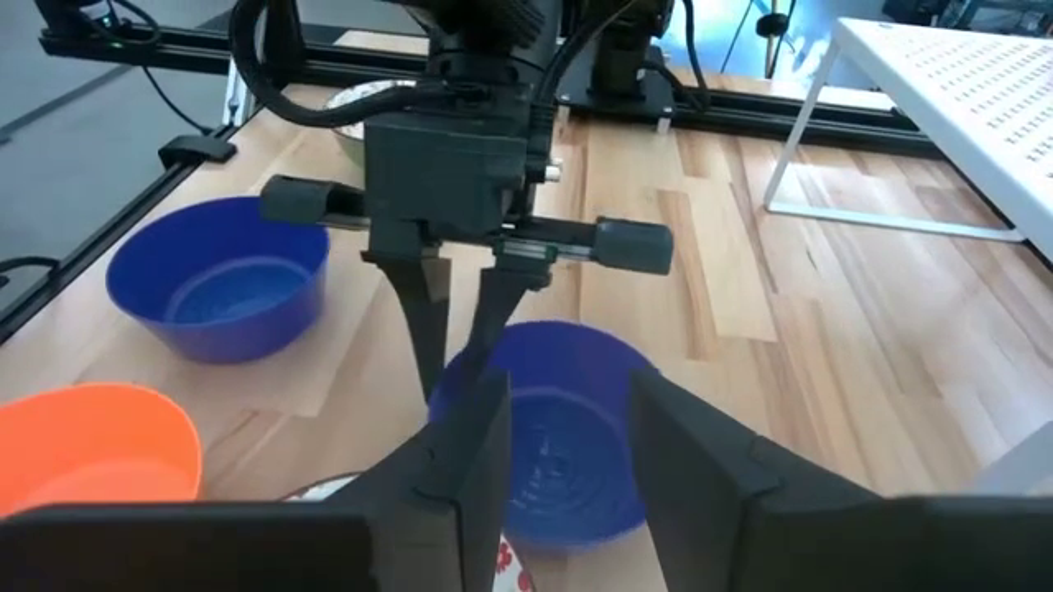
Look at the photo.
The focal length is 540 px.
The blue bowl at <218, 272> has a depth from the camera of 14.1 in.
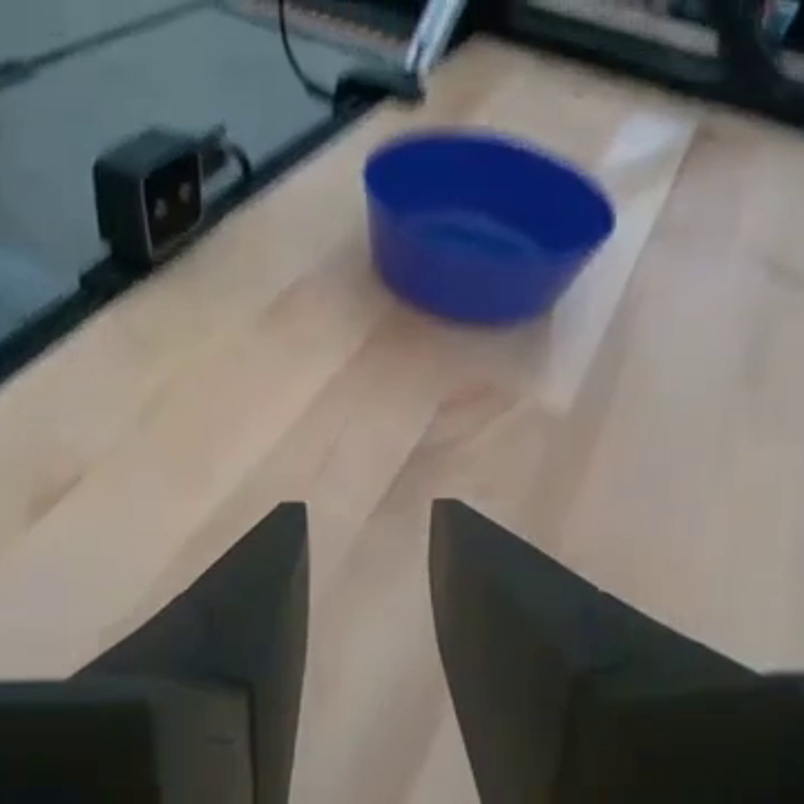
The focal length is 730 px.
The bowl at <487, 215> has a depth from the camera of 15.5 in.
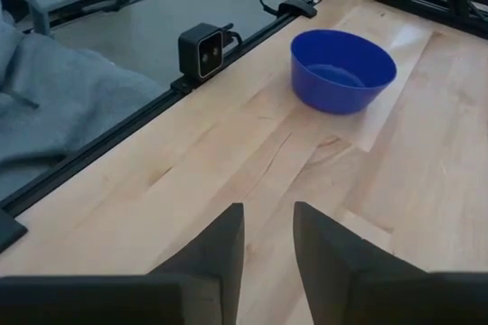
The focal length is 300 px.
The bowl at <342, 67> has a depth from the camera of 14.9 in.
